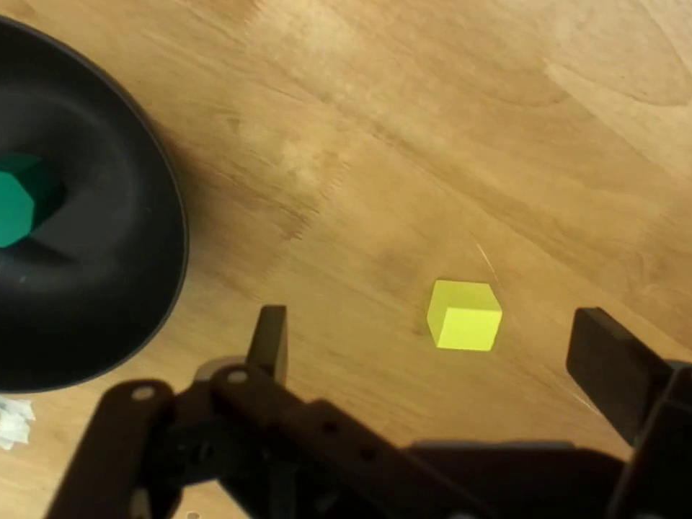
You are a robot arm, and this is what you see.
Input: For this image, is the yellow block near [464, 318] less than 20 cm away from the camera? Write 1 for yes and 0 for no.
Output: 0
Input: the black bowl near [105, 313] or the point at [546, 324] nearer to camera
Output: The black bowl near [105, 313].
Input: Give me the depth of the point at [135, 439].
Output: 9.2 cm.
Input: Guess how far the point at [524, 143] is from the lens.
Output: 30.1 cm.
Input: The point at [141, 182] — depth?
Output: 27.6 cm.
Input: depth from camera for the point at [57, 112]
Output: 26.0 cm.
